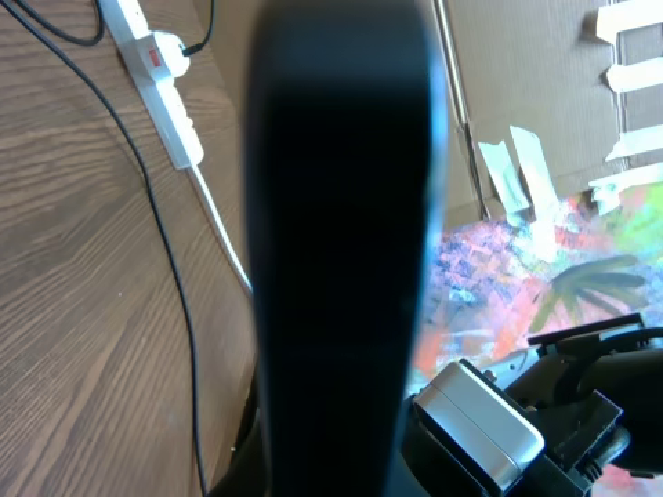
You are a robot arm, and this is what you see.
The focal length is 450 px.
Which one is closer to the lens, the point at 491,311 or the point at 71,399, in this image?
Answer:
point at 71,399
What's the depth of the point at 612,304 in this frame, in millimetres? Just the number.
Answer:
1103
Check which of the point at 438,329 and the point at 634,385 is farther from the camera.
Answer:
point at 438,329
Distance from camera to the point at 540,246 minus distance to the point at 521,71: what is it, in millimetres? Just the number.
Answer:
156
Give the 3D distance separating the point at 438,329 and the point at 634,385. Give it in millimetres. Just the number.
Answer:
957
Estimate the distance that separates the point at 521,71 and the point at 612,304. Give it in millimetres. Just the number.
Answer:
621
